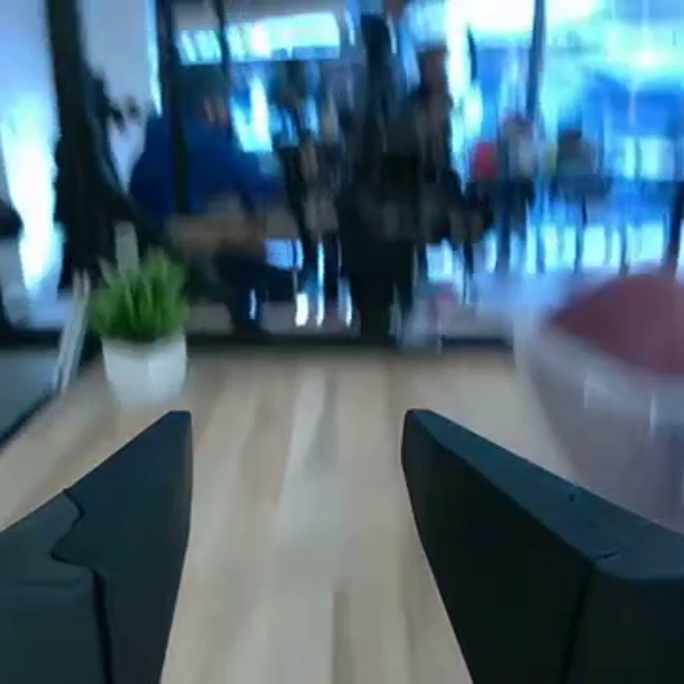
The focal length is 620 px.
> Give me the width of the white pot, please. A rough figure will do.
86 mm
